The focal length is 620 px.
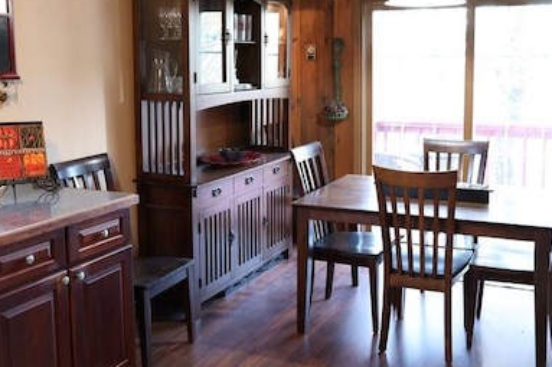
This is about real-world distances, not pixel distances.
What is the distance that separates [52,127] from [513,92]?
318 centimetres

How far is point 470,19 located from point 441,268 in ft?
7.40

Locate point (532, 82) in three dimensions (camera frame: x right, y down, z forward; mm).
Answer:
(1887, -739, 4409)

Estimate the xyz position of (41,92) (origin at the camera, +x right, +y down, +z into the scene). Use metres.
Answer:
(-1.15, -0.45, 3.13)

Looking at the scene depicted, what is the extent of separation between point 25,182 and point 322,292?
2.03 m

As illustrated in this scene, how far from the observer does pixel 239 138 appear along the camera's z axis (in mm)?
4771

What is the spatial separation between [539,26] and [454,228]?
2.18 m

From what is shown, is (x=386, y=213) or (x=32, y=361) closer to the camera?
(x=32, y=361)

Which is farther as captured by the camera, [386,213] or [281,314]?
[281,314]

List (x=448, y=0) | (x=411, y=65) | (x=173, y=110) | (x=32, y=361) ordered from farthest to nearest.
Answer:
(x=411, y=65) → (x=173, y=110) → (x=448, y=0) → (x=32, y=361)

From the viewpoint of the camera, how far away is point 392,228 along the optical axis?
3309 millimetres

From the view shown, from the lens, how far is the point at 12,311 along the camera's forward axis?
2.34m

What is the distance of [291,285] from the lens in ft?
13.8

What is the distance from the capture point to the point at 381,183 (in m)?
2.94

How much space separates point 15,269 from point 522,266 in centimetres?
228

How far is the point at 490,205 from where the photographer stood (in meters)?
3.21

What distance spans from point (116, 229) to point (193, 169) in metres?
0.87

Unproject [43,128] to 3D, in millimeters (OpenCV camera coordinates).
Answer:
(-1117, -270, 3100)

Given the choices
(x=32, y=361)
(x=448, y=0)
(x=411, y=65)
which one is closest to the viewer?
(x=32, y=361)

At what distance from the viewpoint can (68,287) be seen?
255 centimetres

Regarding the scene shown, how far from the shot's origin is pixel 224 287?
12.9ft

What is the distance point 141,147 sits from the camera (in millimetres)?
3702

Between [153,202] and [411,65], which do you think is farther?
[411,65]
